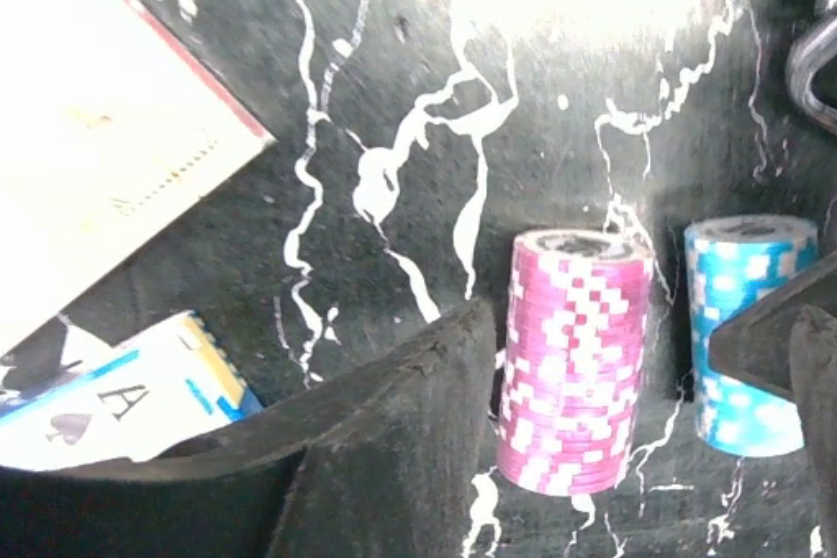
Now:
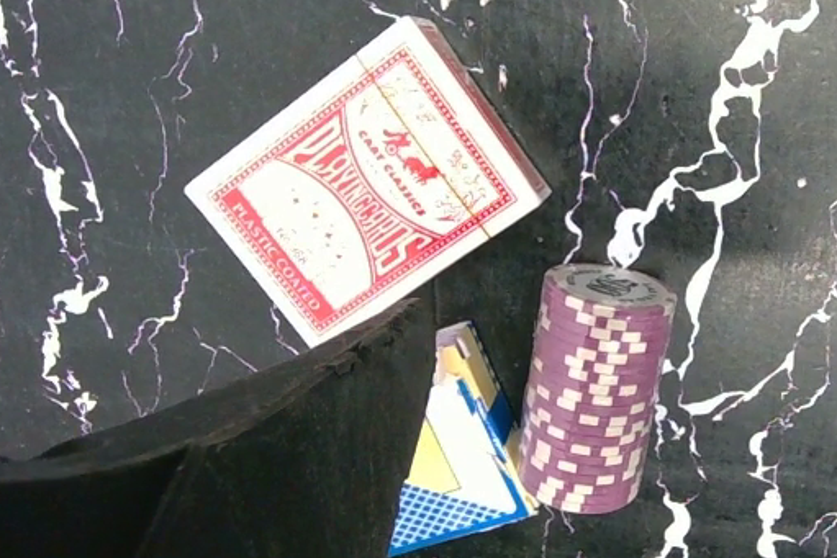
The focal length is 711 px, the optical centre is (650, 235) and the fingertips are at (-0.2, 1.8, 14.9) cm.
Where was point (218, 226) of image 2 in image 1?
out of view
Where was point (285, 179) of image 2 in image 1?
out of view
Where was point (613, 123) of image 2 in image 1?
[340, 52]
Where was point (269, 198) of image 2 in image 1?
out of view
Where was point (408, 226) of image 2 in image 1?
[80, 193]
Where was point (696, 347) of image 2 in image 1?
[475, 298]
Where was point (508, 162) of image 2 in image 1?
[212, 104]
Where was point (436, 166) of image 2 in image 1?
[108, 112]
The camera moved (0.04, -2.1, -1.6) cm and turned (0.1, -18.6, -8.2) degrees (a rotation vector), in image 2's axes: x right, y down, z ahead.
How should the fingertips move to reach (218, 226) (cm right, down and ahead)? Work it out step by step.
In image 1: out of view, so can't triangulate
Estimated depth: about 21.5 cm
Right of the camera = (x - centre x) * depth / focal length = (218 - 650) * 21.5 / 711 = -13.1 cm
Down from the camera = (y - centre y) * depth / focal length = (226 - 235) * 21.5 / 711 = -0.3 cm
From the fingertips = (right, down, depth) - fingertips = (-13.1, -0.3, 21.5) - (-0.2, 1.8, 14.9) = (-12.9, -2.1, 6.6) cm
Between the fingers? no
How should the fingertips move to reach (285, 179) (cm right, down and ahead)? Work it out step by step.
In image 1: out of view, so can't triangulate
Estimated depth: about 21.0 cm
Right of the camera = (x - centre x) * depth / focal length = (285 - 650) * 21.0 / 711 = -10.8 cm
Down from the camera = (y - centre y) * depth / focal length = (179 - 235) * 21.0 / 711 = -1.7 cm
From the fingertips = (right, down, depth) - fingertips = (-10.8, -1.7, 21.0) - (-0.2, 1.8, 14.9) = (-10.6, -3.5, 6.1) cm
Between the fingers? no
